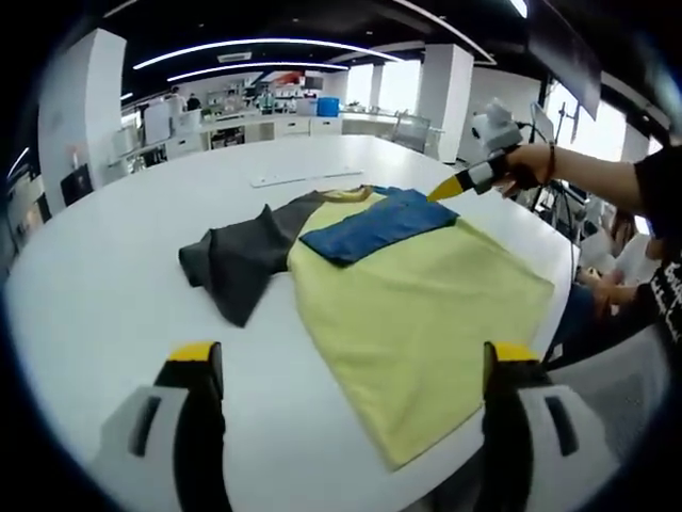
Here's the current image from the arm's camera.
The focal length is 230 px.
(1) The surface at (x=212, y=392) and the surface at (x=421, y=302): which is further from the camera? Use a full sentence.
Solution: Of the surface at (x=212, y=392) and the surface at (x=421, y=302), the one with the larger depth is the surface at (x=421, y=302).
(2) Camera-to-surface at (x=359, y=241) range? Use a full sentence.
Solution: The surface at (x=359, y=241) lies at roughly 316 mm from the camera.
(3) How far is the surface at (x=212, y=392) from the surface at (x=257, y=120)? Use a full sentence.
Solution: The surface at (x=257, y=120) lies at a distance from the surface at (x=212, y=392) of about 2738 mm.
